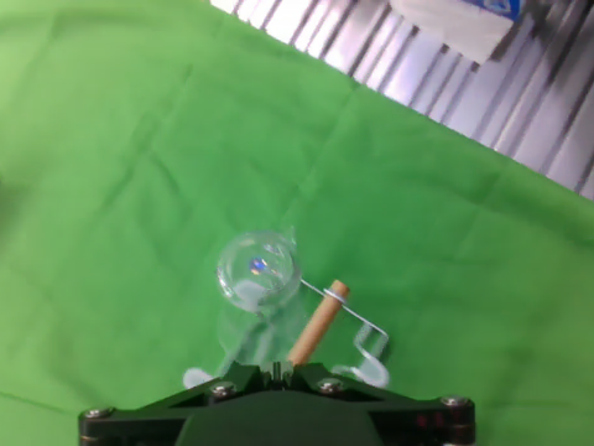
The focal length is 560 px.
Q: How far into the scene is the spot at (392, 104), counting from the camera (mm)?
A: 626 mm
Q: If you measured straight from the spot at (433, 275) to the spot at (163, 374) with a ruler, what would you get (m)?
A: 0.307 m
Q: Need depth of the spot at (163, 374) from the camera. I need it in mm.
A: 599 mm
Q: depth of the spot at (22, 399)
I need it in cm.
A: 60.6 cm
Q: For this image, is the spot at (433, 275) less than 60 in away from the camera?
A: yes
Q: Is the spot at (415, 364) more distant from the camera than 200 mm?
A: yes
